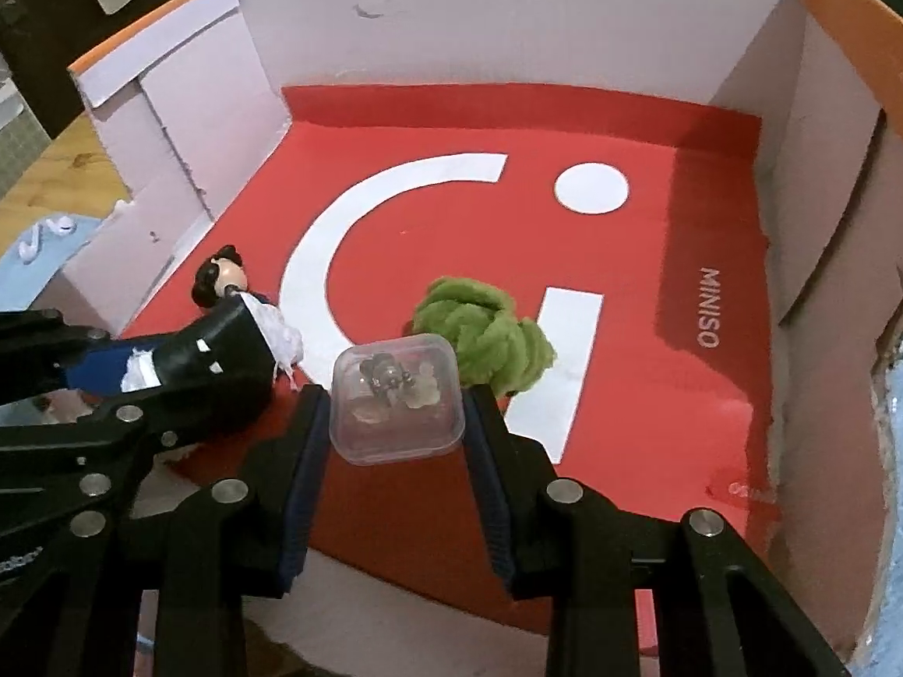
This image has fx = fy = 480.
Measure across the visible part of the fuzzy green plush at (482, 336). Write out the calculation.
Actual size ~ 4.3 cm
Endpoints: (431, 284), (530, 386)
Size in pixels = sqrt((530 - 431)**2 + (386 - 284)**2) = 142 px
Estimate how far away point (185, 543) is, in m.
0.061
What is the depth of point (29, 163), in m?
0.843
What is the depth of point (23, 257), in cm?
28.4
